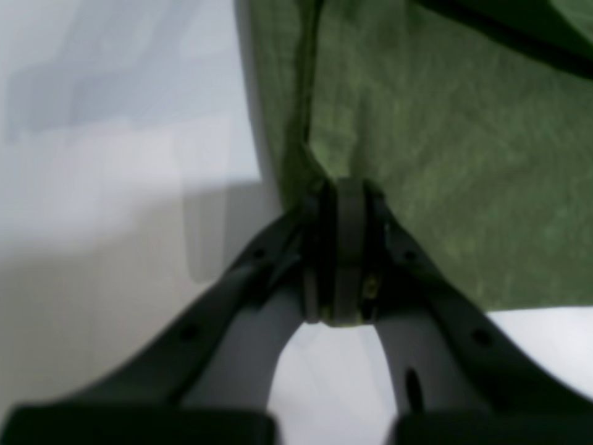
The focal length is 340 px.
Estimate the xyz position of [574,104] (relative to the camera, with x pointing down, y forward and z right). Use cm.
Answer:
(-6.0, 15.3, 13.9)

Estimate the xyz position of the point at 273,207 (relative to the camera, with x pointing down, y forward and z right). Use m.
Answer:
(-0.006, 0.126, -0.008)

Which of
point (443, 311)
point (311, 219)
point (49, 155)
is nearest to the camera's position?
point (443, 311)

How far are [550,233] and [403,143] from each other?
80 mm

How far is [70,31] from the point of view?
13.3cm

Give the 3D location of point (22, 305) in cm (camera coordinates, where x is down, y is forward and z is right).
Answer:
(2.7, 11.8, -8.8)

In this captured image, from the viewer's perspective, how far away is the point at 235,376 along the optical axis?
0.226ft

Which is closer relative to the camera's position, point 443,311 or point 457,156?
point 443,311

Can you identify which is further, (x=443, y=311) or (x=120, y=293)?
(x=120, y=293)

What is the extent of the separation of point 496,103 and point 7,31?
19.9cm

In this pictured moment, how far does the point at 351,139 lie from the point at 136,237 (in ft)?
0.28

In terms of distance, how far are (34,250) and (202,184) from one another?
5.8 cm

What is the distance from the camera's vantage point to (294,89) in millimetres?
133

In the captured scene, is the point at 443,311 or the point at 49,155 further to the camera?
the point at 49,155

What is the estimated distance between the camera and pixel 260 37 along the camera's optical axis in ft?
0.44

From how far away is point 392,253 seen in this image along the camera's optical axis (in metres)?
0.08

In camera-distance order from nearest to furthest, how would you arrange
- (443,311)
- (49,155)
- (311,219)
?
(443,311)
(311,219)
(49,155)

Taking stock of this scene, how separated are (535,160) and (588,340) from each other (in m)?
0.09

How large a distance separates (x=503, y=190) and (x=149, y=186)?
0.14 meters

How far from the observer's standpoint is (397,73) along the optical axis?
144 millimetres

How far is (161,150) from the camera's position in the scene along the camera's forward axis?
128 mm

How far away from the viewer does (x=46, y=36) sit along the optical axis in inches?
5.22

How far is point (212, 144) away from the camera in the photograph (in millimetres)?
129
